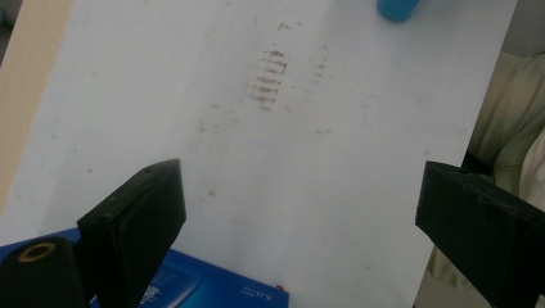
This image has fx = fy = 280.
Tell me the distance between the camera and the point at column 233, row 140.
About 32.6 centimetres

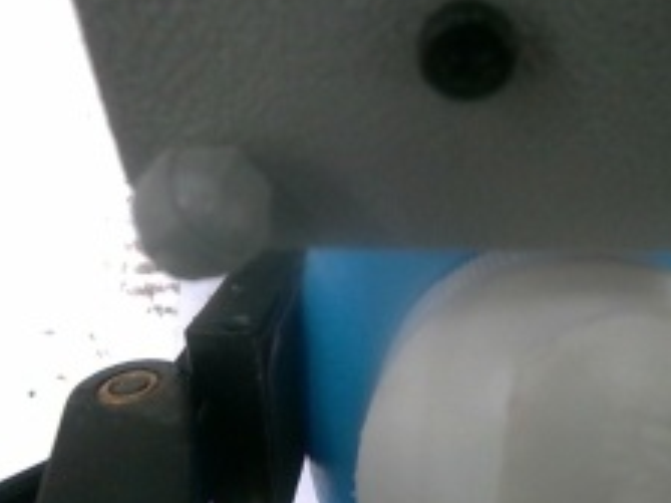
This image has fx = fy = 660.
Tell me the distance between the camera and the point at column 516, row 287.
About 5.7 centimetres

